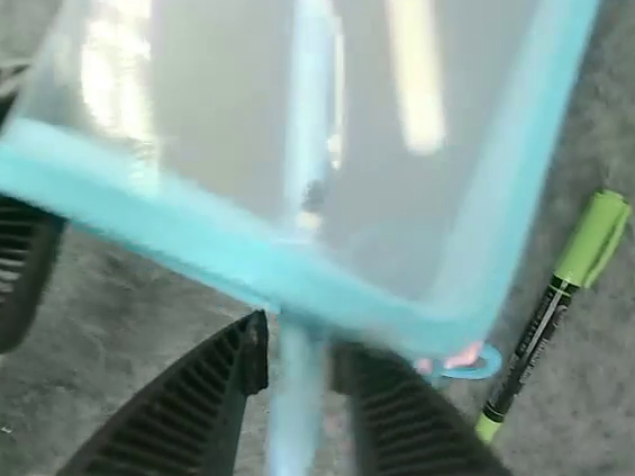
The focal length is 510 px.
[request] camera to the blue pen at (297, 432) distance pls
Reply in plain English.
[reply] Somewhere near 13.6cm.
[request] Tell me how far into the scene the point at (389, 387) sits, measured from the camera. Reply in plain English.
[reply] It's about 10.4cm away.
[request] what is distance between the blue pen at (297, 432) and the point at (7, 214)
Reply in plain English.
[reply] Approximately 9.3cm.
